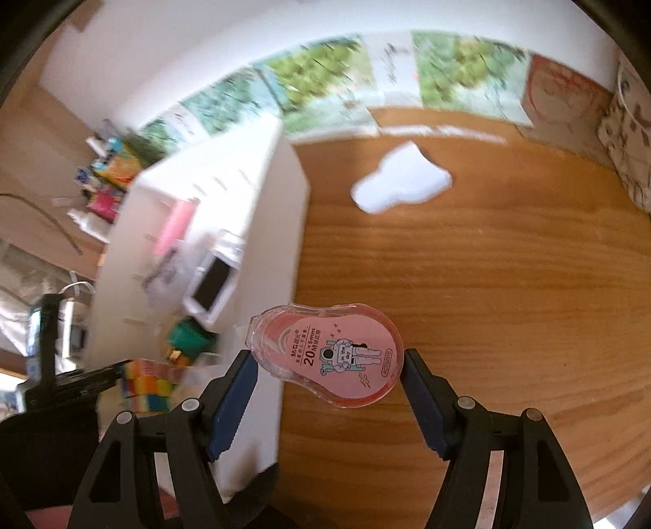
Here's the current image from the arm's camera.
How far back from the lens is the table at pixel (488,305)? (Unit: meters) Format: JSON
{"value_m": 0.171}
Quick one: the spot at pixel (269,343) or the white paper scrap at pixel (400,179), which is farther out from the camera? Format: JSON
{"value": "white paper scrap at pixel (400,179)"}
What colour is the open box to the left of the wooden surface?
White
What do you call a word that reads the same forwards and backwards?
A palindrome
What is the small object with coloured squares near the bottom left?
It looks like a puzzle cube.
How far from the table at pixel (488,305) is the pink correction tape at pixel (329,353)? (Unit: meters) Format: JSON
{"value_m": 0.146}
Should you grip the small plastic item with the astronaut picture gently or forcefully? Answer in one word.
Gently
